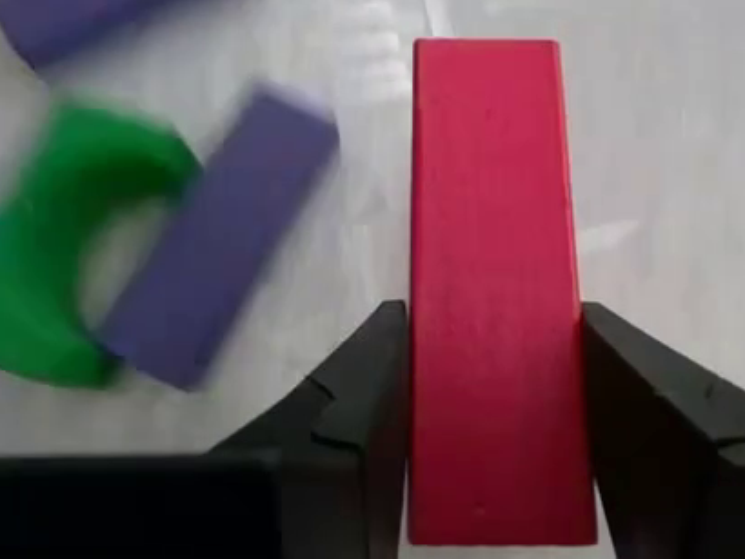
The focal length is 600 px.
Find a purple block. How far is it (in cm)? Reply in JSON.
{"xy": [186, 294], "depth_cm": 14.2}
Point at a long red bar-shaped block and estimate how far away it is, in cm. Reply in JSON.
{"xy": [502, 474], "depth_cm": 8.5}
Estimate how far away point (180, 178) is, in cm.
14.8
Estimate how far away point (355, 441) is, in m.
0.063
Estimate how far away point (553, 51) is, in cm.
11.3
